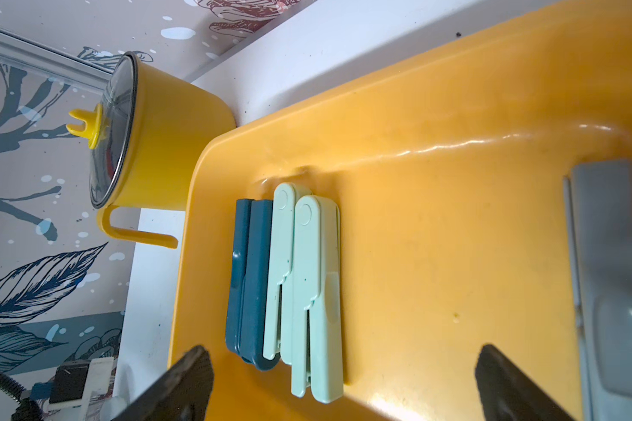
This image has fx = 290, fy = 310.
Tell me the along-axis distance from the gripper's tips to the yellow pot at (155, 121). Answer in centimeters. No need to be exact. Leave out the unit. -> 24
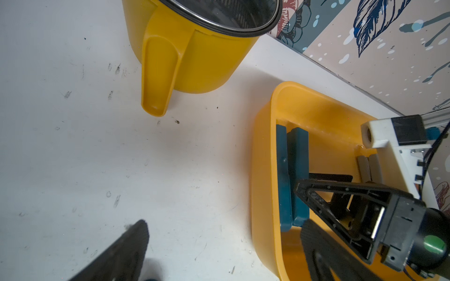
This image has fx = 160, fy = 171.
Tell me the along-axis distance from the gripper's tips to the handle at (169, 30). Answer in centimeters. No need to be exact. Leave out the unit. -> 7
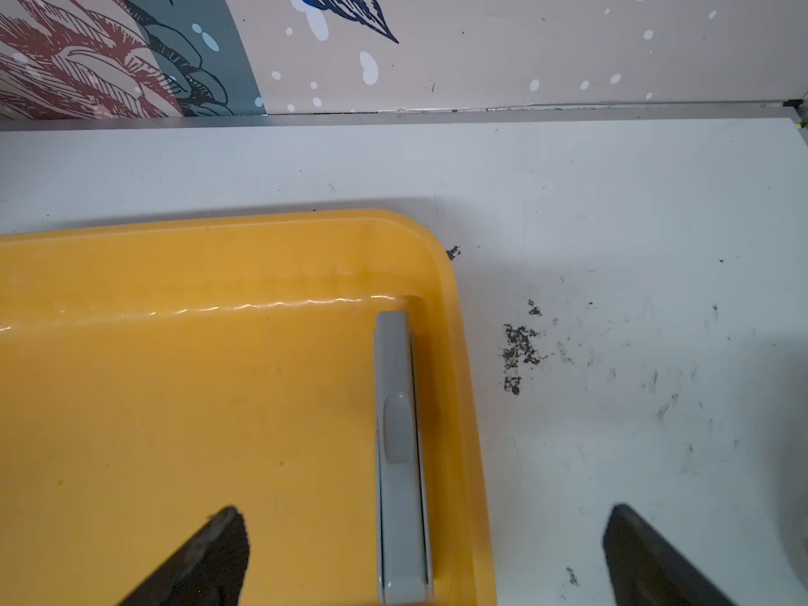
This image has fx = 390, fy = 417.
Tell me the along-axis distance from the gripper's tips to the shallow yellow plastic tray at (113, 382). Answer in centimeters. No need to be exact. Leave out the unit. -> 15
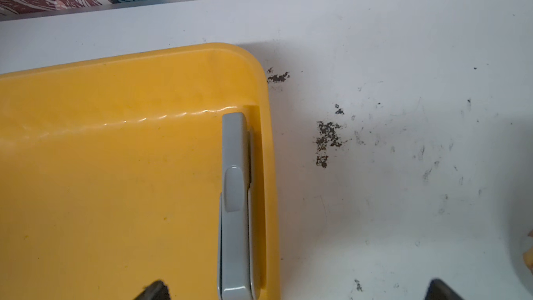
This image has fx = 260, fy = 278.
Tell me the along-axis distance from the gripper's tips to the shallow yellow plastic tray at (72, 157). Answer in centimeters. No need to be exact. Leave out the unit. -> 17
